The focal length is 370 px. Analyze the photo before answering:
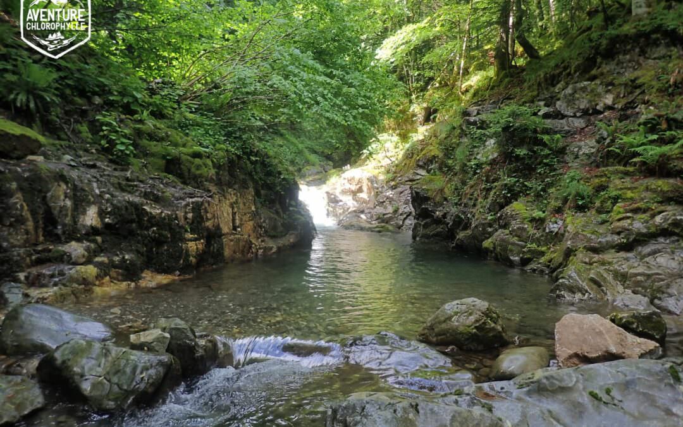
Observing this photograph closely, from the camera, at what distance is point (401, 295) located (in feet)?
25.0

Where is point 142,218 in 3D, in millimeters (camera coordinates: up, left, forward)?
(-100, 3926, 7281)

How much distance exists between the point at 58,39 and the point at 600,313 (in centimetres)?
1118

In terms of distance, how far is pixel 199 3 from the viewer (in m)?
9.33

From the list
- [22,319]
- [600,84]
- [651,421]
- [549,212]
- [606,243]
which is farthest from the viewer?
[600,84]

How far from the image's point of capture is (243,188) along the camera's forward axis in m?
11.4

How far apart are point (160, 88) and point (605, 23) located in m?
14.9

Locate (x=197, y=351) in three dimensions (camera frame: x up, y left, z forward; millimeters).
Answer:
(-1603, 1673, 4289)

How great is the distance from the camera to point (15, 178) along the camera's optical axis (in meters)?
5.48

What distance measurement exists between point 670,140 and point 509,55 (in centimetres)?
1066

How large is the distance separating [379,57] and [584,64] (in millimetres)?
9783

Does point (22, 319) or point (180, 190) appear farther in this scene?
point (180, 190)

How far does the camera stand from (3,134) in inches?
213

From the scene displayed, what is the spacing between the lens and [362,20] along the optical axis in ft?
47.9

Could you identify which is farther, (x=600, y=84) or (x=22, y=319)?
(x=600, y=84)

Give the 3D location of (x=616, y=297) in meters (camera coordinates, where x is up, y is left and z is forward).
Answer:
(-1.47, -4.84, 6.50)

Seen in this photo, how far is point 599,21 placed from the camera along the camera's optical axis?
13398mm

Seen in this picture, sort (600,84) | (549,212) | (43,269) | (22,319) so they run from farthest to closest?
1. (600,84)
2. (549,212)
3. (43,269)
4. (22,319)

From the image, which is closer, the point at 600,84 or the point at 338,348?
the point at 338,348

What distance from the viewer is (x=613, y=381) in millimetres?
3029

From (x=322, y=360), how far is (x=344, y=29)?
10407mm

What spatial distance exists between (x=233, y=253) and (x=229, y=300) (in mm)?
3531

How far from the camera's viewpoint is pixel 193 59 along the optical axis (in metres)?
10.6
